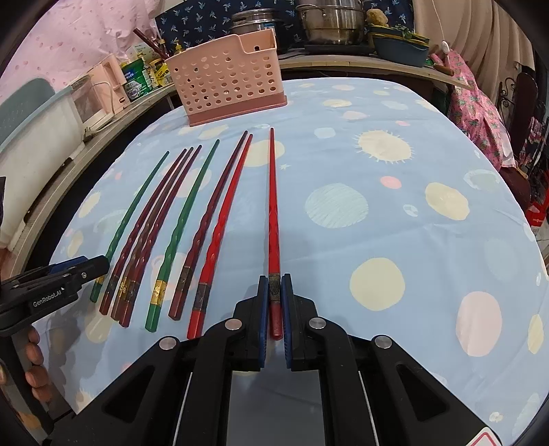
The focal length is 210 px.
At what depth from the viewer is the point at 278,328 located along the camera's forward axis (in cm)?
10.8

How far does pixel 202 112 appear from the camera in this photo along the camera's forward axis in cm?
32.3

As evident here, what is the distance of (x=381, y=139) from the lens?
0.21m

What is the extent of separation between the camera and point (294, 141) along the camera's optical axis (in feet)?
0.75

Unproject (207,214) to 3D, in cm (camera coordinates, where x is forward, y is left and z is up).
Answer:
(17.5, 5.8, 1.4)

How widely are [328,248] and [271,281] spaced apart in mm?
44

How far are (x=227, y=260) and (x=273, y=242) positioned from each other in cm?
3.6

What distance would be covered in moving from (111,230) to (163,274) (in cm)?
13.2

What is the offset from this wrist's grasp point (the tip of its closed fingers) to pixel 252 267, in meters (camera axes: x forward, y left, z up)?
(0.012, 0.017, 0.012)

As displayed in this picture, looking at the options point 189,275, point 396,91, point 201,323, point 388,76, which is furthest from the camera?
point 388,76

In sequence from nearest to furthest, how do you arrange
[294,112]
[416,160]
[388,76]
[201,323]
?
[201,323] → [416,160] → [294,112] → [388,76]

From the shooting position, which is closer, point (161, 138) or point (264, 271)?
point (264, 271)

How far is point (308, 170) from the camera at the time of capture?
0.627 feet

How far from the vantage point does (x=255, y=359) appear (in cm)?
6.1

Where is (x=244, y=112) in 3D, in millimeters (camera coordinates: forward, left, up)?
(319, 54, 201)

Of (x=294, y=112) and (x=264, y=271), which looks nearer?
(x=264, y=271)

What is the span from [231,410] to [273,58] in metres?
0.41

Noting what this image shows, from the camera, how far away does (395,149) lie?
0.19 metres

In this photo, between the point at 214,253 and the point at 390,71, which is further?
the point at 390,71

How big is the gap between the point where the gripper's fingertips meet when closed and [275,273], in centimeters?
1.0

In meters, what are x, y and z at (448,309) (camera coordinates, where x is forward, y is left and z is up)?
(0.092, -0.107, -0.049)

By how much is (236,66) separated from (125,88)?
0.73 meters

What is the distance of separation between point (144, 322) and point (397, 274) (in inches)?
7.07

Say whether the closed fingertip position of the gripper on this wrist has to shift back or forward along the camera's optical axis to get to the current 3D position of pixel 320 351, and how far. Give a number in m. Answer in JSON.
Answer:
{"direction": "back", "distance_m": 0.065}

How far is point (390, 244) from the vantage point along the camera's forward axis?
13.0 cm

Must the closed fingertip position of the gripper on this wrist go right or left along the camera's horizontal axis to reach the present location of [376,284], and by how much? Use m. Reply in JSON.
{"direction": "right", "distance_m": 0.060}

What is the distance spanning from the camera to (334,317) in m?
0.11
